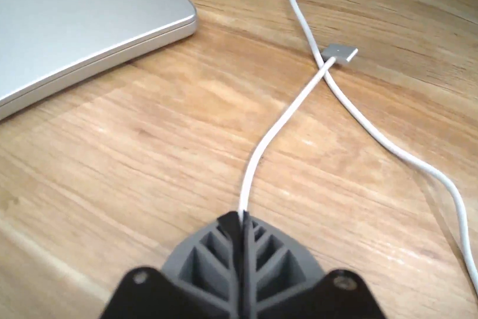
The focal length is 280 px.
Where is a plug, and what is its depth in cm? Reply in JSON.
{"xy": [340, 53], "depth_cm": 16.4}
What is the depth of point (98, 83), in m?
0.159
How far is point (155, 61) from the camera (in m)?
0.167
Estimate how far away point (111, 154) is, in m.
0.137
